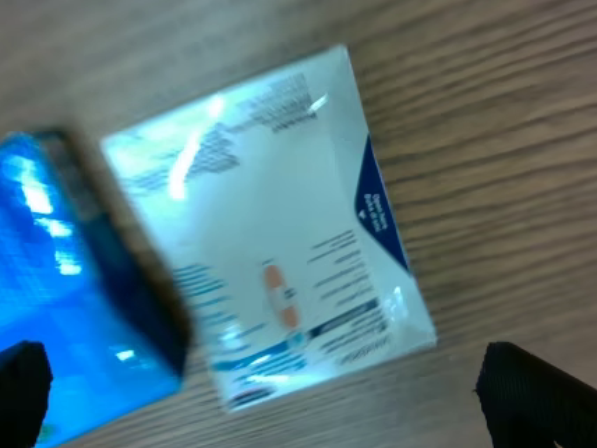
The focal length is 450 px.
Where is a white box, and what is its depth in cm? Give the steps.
Pixel: (248, 173)
Endpoints: (169, 266), (385, 196)
Apparent span = sqrt((385 - 169)**2 + (266 - 196)**2) = 227 px
True span ~ 7.5 cm
Depth = focal length * true span / apparent span = 450 * 7.5 / 227 = 14.9 cm
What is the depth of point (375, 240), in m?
0.151
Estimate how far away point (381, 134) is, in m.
0.181
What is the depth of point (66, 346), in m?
0.167
